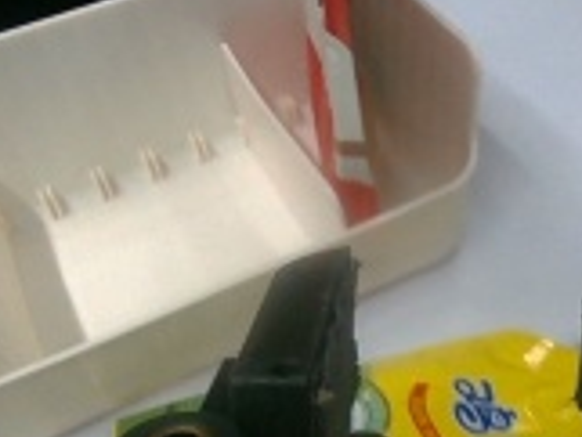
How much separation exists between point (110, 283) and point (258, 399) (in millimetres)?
295

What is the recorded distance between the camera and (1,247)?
364 mm

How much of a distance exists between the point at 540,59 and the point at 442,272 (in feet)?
0.560

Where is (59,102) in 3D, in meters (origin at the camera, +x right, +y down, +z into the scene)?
(-0.100, -0.050, 0.365)

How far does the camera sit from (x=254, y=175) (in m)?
0.396

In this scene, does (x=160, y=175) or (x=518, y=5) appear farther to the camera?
(x=518, y=5)

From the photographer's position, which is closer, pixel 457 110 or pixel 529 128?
pixel 457 110

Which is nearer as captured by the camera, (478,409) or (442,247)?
(478,409)

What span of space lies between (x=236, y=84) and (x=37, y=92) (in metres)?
0.085

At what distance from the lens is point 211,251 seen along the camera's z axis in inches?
14.30

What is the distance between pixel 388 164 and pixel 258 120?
67mm

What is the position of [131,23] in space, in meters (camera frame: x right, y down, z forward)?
(-0.067, -0.083, 0.358)

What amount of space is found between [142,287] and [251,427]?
28.6cm

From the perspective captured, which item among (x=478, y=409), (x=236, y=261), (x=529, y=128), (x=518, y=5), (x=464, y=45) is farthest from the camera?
(x=518, y=5)

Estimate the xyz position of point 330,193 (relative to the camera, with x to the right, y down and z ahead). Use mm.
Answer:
(16, -9, 296)

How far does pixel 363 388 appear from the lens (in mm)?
275

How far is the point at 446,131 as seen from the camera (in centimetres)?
32.2

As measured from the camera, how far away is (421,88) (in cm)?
33.6

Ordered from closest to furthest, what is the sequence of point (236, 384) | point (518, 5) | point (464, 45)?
point (236, 384)
point (464, 45)
point (518, 5)

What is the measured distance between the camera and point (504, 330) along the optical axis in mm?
294

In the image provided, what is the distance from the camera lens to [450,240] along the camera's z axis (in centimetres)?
32.4

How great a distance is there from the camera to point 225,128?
0.406m

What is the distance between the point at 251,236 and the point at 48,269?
0.091 meters
